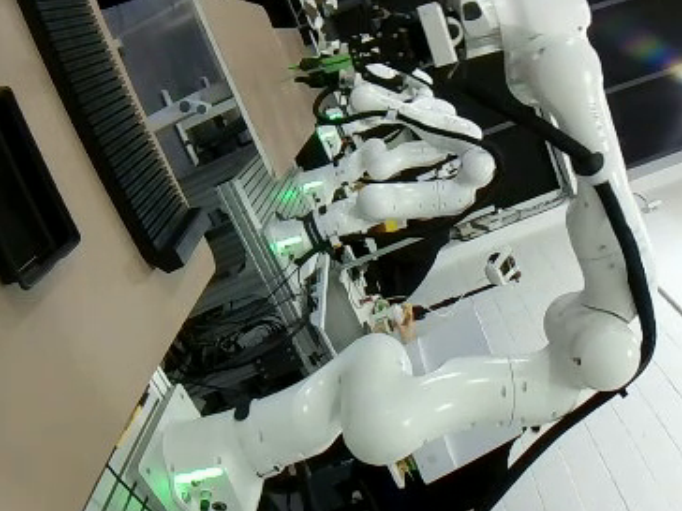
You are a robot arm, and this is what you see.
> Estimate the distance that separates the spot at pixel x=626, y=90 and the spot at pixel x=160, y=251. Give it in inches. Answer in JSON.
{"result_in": 179.2}
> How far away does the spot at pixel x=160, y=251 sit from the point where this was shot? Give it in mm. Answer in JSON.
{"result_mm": 900}
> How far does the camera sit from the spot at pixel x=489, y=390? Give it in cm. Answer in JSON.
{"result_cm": 87.1}
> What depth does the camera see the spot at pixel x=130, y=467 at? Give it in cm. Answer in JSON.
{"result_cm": 89.5}
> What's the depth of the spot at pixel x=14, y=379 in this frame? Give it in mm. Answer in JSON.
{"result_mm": 548}
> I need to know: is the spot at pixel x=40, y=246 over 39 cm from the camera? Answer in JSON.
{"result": true}
